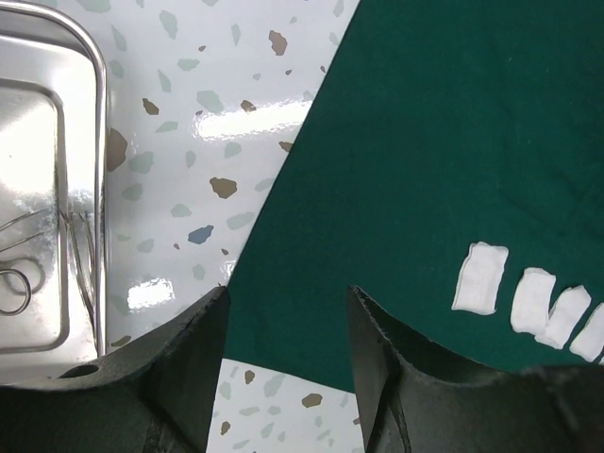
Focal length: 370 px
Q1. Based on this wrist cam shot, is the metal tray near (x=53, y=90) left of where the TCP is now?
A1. Yes

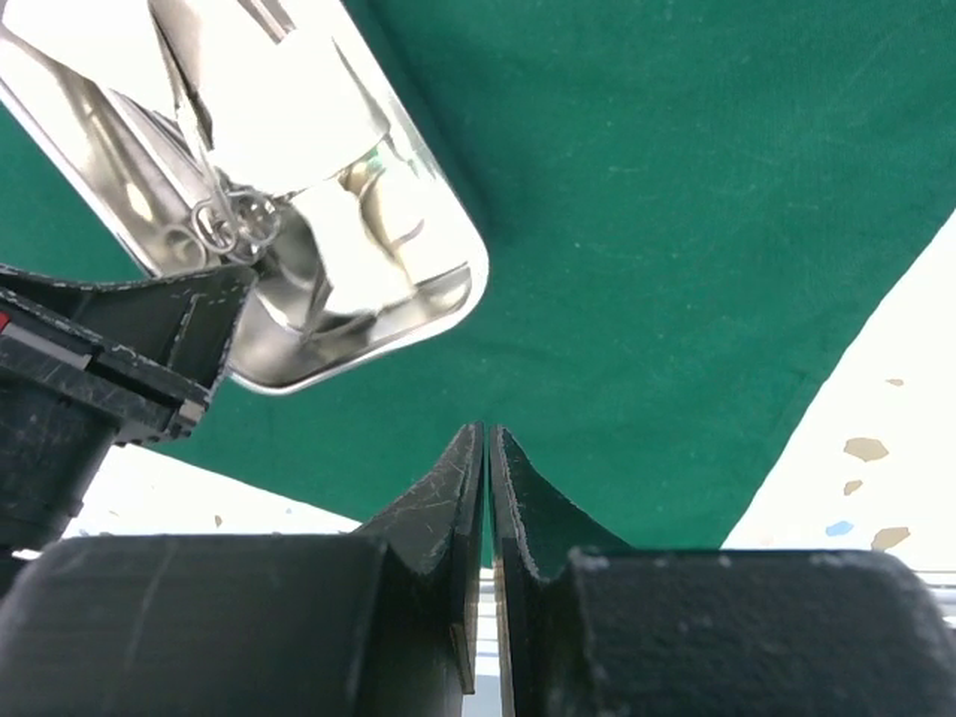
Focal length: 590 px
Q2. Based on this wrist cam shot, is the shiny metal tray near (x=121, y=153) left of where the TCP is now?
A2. Yes

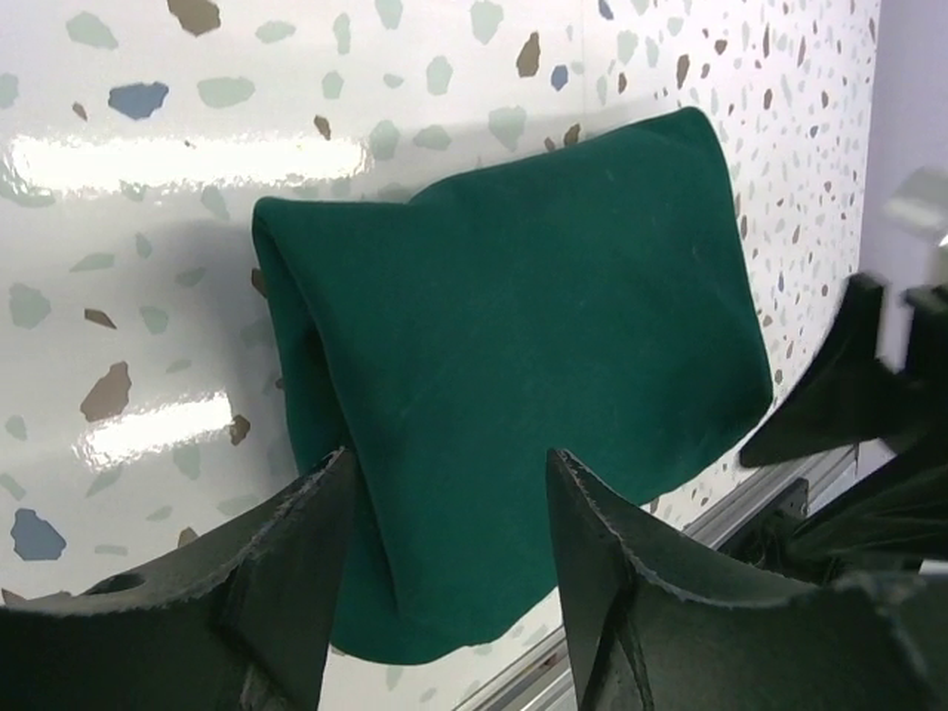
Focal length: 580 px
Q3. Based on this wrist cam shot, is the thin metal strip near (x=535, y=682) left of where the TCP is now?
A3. No

